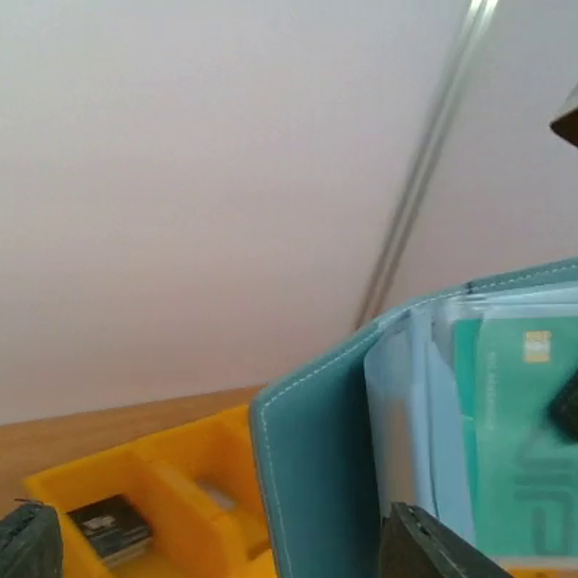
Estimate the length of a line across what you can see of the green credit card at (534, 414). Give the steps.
Real size ≈ 8.2 cm
Edges: (534, 319), (534, 555)
Size in pixels = 555 − 319 = 236 px
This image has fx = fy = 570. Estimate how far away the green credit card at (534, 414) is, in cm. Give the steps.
Distance from the camera = focal length × real size ÷ size in pixels = 570 × 8.2 ÷ 236 = 19.8 cm
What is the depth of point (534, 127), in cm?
73.8
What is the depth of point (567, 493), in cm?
18.9
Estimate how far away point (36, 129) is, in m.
0.526
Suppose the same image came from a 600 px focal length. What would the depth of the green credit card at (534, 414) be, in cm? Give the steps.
Distance from the camera = focal length × real size ÷ size in pixels = 600 × 8.2 ÷ 236 = 20.8 cm
